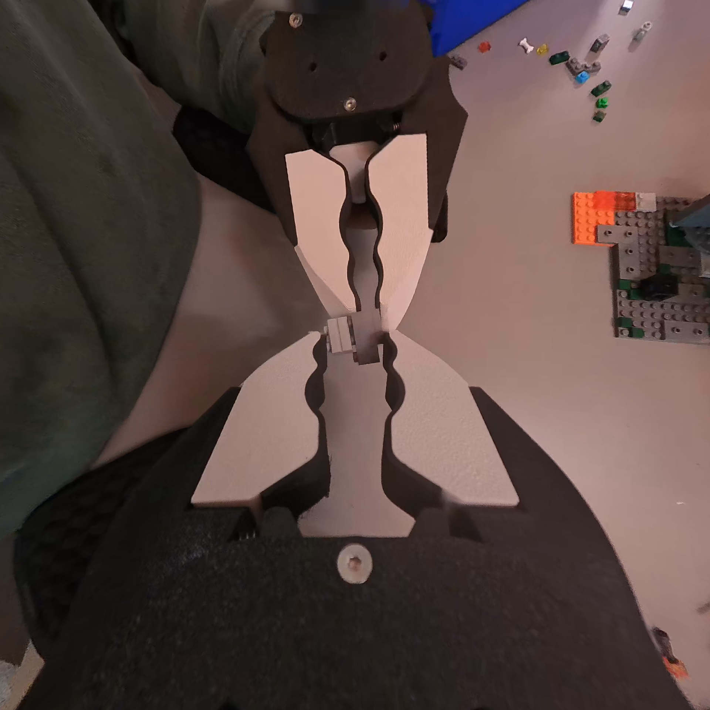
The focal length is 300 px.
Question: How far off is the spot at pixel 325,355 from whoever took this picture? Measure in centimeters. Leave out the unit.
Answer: 12.1

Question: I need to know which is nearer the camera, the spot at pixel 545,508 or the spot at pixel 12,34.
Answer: spot at pixel 545,508

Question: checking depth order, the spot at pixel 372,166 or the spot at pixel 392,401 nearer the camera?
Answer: spot at pixel 392,401

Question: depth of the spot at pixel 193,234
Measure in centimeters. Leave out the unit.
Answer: 27.2

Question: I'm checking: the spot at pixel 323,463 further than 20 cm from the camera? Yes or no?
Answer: No

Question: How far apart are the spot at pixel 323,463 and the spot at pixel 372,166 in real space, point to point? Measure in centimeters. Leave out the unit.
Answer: 12.7

